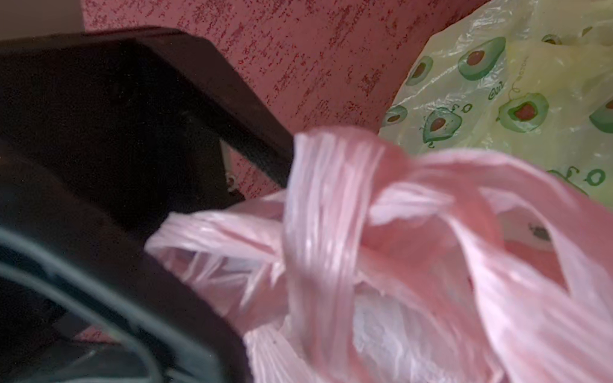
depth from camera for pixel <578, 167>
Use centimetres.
31.8 cm
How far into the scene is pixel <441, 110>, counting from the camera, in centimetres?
55.8 cm
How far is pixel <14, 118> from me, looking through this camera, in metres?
0.104 m
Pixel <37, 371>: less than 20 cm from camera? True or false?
true
